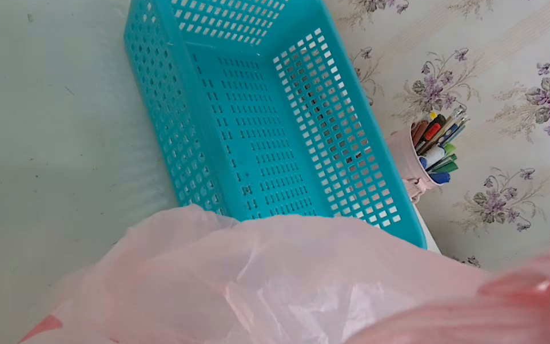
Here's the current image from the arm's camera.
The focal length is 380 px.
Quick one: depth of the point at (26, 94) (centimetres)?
about 31.9 centimetres
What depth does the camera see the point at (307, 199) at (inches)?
about 19.0 inches
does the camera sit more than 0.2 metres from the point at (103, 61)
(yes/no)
yes
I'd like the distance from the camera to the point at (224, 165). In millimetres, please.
about 277 millimetres
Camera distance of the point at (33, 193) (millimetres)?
about 296 millimetres
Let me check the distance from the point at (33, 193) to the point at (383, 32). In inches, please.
about 24.7 inches
